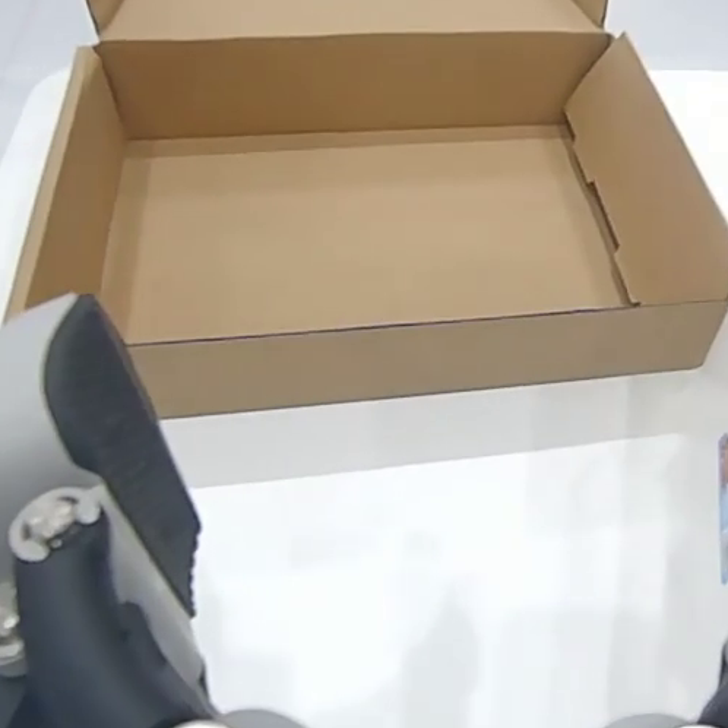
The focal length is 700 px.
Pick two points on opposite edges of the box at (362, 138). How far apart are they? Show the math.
Actual span ≈ 34.0 cm
Edge pixels: (56, 138), (679, 138)
Span in pixels = 679 − 56 = 623 px
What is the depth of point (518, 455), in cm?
34.6
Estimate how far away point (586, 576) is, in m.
0.311
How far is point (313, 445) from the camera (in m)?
0.343
